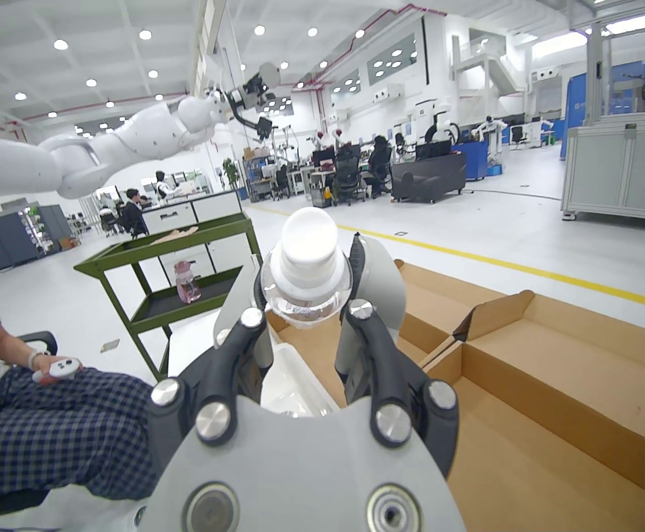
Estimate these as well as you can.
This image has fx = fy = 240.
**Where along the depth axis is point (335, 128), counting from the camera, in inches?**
About 244.0 inches.

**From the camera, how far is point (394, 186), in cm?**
It's roughly 365.2 centimeters from the lens.

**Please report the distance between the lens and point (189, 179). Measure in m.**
Estimated at 5.910 meters.

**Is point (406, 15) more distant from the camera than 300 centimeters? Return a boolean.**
True

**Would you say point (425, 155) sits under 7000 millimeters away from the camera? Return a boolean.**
True

